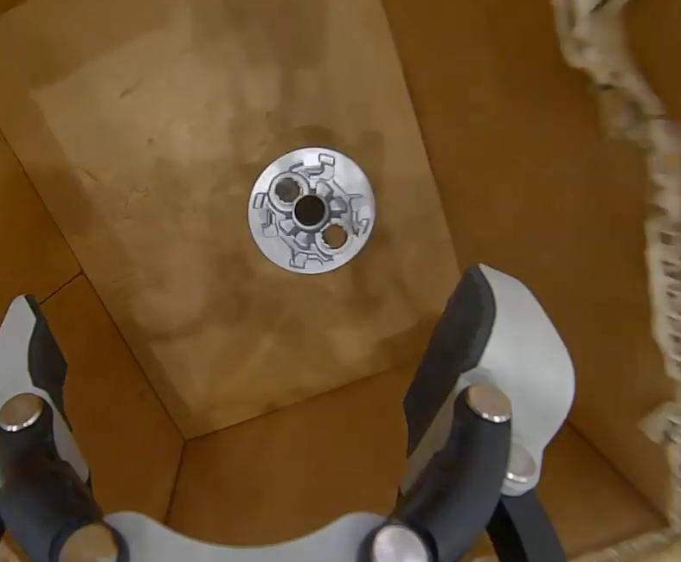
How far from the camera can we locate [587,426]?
20.4 centimetres

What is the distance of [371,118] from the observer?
241mm

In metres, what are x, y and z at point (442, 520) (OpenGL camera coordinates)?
(0.015, -0.038, -0.072)

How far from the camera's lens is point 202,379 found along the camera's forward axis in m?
0.281

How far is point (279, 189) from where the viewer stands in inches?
7.60

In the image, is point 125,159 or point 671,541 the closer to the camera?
point 671,541

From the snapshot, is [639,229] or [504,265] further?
[504,265]

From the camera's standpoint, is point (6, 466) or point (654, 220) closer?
point (6, 466)

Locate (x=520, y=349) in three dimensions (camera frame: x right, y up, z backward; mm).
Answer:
(35, -14, -92)

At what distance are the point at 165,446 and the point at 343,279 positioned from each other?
15.9 centimetres

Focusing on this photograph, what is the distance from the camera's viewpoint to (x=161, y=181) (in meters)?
0.232

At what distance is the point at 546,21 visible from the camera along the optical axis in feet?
0.411

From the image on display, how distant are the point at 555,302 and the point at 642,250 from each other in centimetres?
5.9

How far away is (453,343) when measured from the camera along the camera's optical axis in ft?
0.328

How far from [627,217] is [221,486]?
0.240m

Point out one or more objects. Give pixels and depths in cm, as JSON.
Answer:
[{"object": "round metal disc", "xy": [310, 219], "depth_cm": 19.9}]

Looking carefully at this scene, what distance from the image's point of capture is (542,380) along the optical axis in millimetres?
91

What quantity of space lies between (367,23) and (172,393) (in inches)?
10.24
